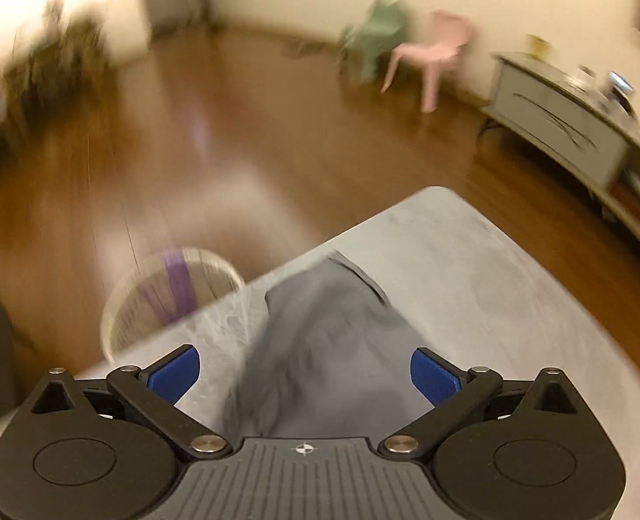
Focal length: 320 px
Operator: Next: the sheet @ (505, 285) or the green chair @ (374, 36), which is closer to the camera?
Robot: the sheet
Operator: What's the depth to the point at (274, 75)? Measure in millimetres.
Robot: 1895 mm
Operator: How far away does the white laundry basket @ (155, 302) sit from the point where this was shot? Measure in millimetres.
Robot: 553 mm
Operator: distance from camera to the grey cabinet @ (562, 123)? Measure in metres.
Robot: 0.929 m
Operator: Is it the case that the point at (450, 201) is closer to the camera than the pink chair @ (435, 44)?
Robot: yes
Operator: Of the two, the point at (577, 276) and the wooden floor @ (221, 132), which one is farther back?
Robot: the wooden floor @ (221, 132)
